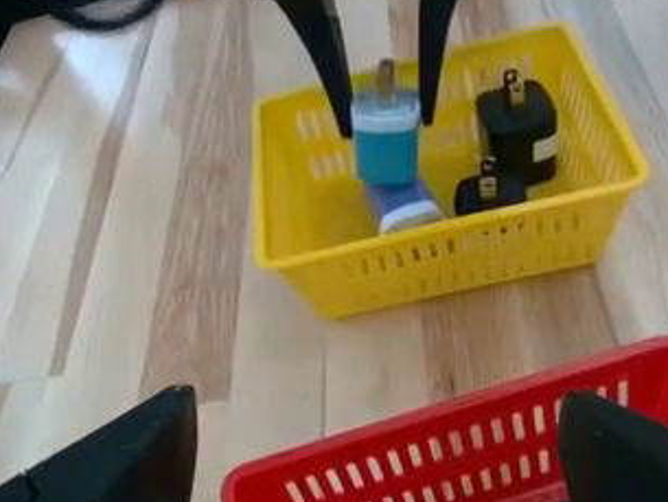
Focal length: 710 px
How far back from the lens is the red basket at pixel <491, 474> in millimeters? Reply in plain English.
The red basket at pixel <491, 474> has a depth from the camera of 244 millimetres.

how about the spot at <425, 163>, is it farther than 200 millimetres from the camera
yes

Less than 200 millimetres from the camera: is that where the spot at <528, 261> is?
no

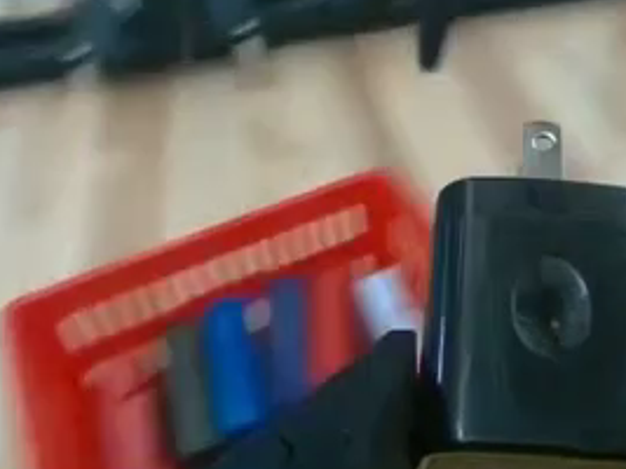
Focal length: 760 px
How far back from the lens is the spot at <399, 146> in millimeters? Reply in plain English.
The spot at <399, 146> has a depth from the camera of 436 millimetres.

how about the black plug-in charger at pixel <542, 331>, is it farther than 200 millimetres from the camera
no

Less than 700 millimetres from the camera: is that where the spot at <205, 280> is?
yes

